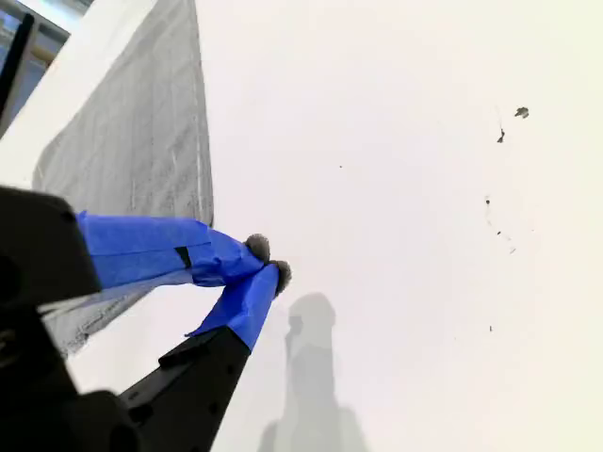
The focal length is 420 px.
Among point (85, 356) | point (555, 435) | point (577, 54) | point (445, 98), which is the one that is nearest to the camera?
point (555, 435)

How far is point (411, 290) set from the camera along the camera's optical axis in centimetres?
13.6

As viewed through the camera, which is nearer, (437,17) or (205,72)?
(437,17)

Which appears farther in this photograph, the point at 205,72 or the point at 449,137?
the point at 205,72

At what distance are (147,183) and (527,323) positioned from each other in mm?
258

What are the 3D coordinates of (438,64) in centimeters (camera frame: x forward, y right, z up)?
(15.5, 4.8, 5.8)

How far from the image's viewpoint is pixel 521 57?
0.132 meters

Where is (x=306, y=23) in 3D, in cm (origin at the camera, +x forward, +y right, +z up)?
(22.7, 0.1, 10.8)

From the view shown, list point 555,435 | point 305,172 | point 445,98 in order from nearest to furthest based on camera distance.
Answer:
point 555,435 → point 445,98 → point 305,172

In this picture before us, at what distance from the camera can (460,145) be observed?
0.139 metres

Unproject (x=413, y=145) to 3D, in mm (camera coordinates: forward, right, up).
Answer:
(152, 39, 28)

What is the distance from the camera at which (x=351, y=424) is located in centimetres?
13.6

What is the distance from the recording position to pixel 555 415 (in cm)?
9.9

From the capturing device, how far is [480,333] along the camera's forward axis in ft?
0.384

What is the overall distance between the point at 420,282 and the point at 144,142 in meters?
0.268

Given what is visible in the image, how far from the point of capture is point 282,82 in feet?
0.740

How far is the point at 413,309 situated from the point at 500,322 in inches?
1.04

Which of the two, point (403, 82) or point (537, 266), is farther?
point (403, 82)

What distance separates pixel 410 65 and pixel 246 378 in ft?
0.460

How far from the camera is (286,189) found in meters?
0.194

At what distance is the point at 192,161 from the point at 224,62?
71 mm

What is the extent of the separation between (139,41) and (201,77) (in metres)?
0.190

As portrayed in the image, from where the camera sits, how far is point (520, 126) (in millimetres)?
126
